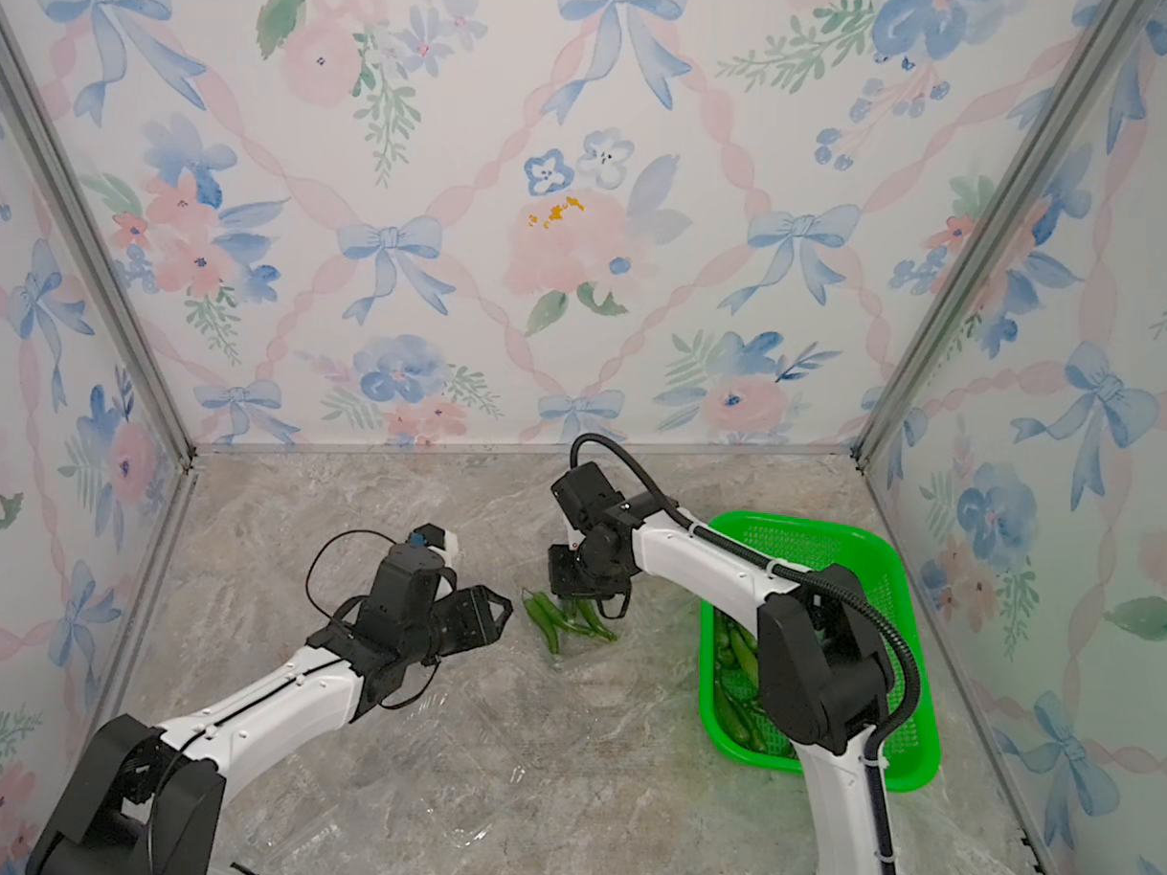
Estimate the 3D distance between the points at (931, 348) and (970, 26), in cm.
42.4
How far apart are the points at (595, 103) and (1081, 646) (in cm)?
84.5
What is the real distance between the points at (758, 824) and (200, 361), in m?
1.024
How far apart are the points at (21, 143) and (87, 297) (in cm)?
20.3
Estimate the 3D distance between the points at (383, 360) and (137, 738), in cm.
78.1
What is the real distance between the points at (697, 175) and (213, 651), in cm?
89.9
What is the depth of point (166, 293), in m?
1.031
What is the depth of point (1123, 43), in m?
0.761
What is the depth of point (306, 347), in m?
1.113
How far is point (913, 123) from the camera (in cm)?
85.8
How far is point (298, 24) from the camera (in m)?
0.787
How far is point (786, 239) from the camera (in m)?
0.979
